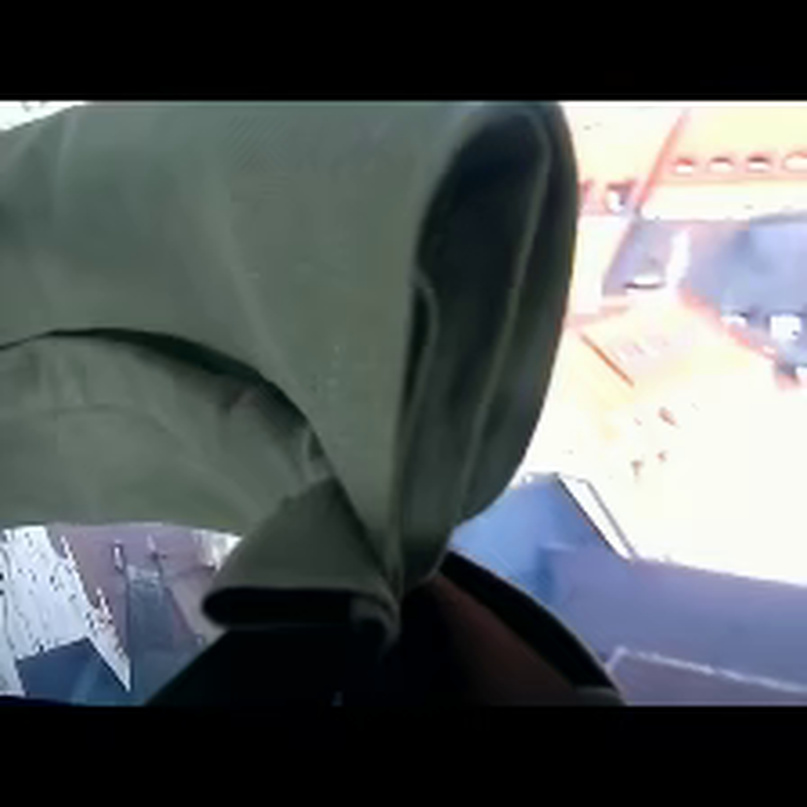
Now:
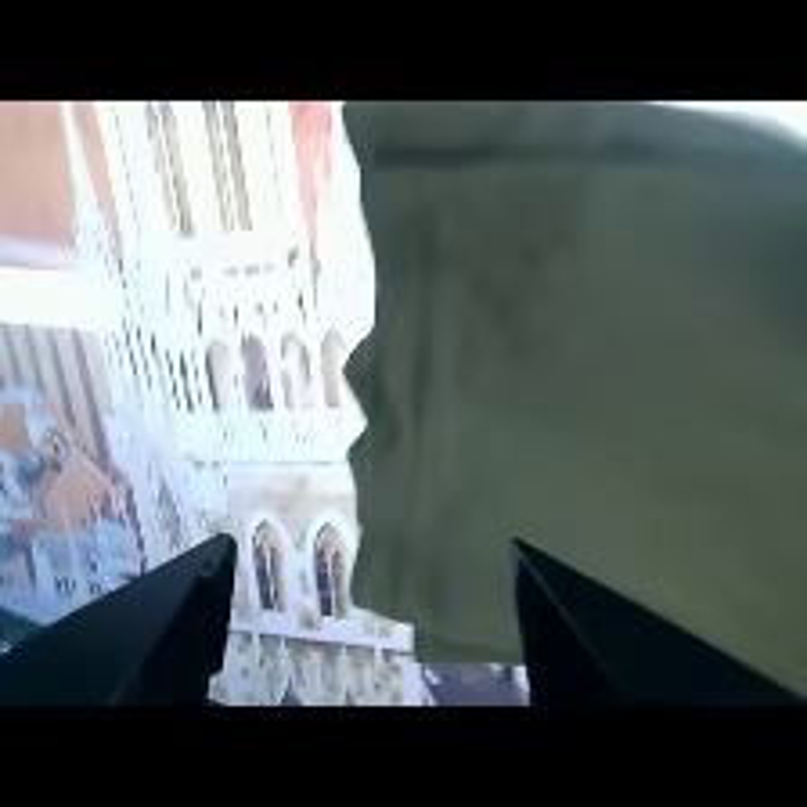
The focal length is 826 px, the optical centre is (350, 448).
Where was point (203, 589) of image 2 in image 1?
on the gripper
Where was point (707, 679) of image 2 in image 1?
on the gripper
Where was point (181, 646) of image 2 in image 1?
on the gripper
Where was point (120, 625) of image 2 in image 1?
on the gripper
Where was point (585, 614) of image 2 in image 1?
on the gripper
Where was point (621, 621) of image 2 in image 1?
on the gripper
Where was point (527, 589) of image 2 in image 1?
on the gripper
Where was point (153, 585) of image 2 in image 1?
on the gripper
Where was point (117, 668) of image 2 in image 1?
on the gripper
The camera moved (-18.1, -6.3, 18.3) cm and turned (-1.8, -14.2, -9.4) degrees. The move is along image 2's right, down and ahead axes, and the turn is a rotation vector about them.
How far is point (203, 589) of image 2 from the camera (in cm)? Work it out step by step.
In image 1: it moves with the camera, so can't triangulate
Depth by eye ≈ 17.3 cm
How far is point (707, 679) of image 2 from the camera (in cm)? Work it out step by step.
In image 1: it moves with the camera, so can't triangulate
Depth by eye ≈ 13.2 cm
